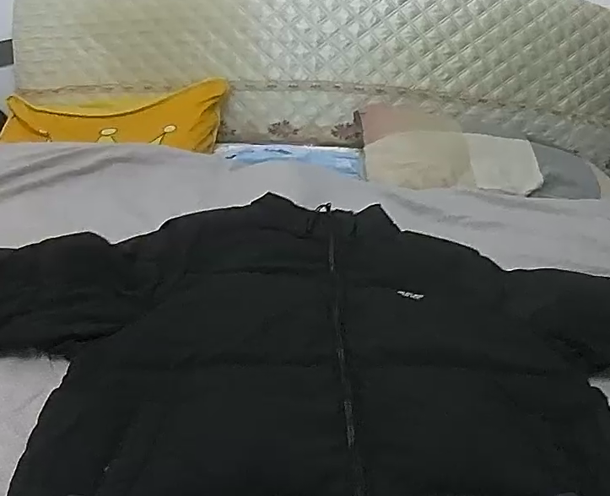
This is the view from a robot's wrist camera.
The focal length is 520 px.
By my estimate, the spot at (138,425) is 1.5 feet from the camera.
Measured from the camera, the spot at (310,62) is 4.3 feet away.
The depth of the spot at (565,94) is 4.2 feet.
